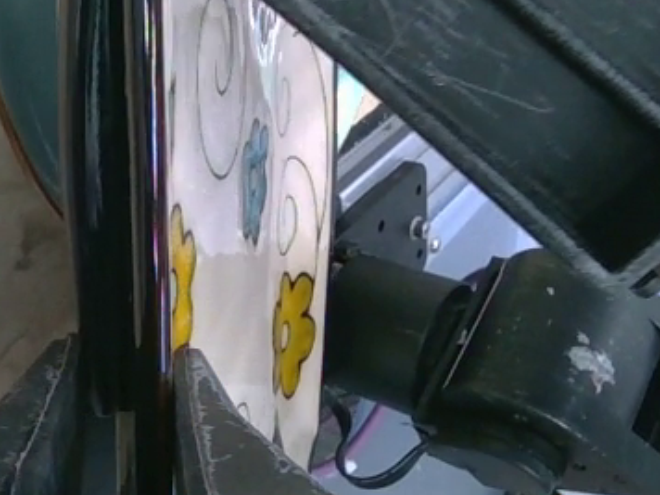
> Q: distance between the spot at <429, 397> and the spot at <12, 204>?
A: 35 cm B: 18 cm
B
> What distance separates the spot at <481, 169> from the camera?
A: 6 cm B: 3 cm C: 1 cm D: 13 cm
D
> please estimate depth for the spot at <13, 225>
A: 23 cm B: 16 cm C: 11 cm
A
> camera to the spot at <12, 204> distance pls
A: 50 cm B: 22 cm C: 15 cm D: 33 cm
B
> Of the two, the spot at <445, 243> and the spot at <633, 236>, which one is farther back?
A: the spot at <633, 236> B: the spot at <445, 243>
B
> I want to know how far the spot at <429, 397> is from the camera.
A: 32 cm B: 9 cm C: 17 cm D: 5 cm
A
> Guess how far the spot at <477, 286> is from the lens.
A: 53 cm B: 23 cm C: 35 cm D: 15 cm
C
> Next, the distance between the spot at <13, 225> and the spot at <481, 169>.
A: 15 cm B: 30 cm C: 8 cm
A
